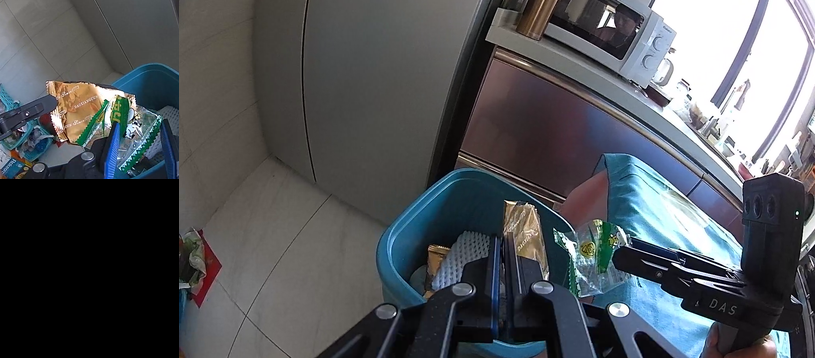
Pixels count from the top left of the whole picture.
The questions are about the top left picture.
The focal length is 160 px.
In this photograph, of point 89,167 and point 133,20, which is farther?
point 133,20

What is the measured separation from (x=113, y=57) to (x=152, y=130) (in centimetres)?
119.7

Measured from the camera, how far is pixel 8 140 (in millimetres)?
1176

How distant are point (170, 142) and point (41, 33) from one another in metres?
1.260

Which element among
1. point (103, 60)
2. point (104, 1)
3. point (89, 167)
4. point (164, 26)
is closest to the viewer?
point (89, 167)

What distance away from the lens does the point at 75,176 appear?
0.070m

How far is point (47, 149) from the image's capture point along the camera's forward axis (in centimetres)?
137.3

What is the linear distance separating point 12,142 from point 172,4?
4.469ft

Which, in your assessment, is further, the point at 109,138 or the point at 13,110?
the point at 13,110

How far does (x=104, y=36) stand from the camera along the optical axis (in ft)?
3.576

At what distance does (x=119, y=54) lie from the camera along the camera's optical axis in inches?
43.36

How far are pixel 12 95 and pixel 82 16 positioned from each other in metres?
0.836

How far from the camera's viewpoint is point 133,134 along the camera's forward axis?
11.9 centimetres

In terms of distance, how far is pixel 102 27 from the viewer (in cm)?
100.5

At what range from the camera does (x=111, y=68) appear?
4.970ft

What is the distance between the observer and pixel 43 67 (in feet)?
4.226

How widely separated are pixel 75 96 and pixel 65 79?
1226mm

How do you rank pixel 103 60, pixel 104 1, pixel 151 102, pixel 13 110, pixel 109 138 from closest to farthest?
pixel 109 138 → pixel 13 110 → pixel 151 102 → pixel 104 1 → pixel 103 60

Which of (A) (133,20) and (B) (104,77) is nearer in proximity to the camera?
(A) (133,20)

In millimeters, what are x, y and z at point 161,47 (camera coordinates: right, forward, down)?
(298, 619, -182)

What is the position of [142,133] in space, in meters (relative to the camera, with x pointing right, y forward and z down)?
(0.039, 0.115, 0.034)

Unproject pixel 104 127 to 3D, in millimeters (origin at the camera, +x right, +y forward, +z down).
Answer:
(13, 153, 37)

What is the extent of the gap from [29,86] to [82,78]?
0.475 meters
